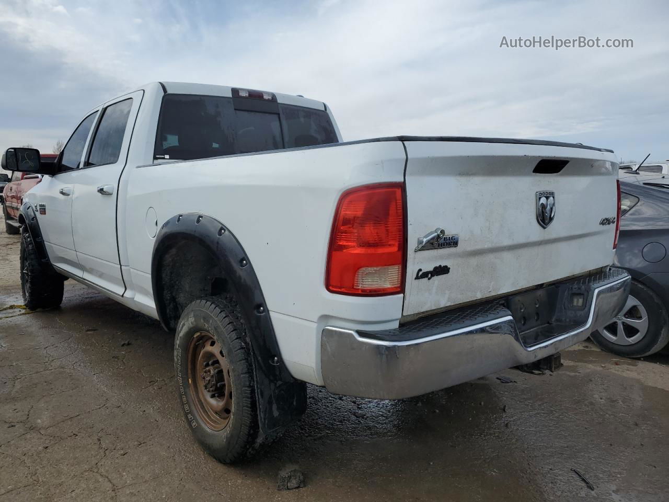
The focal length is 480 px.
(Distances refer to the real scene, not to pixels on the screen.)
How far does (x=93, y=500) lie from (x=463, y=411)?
2.01 m

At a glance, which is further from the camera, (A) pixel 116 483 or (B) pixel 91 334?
(B) pixel 91 334

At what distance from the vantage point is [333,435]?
2.65 metres

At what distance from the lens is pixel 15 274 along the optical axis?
24.4 ft

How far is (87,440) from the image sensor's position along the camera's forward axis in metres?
2.58

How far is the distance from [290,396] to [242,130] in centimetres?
208

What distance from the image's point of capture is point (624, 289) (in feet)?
8.64

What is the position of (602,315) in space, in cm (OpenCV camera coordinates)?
(137, 33, 247)

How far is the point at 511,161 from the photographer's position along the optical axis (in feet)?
6.56

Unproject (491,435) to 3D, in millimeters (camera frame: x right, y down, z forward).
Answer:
(866, 1016, 2654)

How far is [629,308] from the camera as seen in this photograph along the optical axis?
3668 millimetres

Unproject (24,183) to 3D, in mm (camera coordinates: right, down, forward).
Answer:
(-6783, -1483, 10539)

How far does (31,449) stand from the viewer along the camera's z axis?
248 centimetres

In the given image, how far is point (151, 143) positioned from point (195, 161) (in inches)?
30.2

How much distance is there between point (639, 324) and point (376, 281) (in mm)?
2944

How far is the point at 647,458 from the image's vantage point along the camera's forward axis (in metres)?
2.45

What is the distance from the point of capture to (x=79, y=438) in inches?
102

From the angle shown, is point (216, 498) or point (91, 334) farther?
point (91, 334)

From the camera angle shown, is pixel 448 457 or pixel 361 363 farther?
pixel 448 457

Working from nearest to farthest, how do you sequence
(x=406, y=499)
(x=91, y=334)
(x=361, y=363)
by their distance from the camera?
(x=361, y=363) < (x=406, y=499) < (x=91, y=334)

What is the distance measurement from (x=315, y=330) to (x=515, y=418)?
5.62ft

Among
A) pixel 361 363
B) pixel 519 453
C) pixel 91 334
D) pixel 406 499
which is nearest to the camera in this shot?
pixel 361 363

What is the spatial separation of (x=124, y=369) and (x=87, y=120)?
2.15 metres
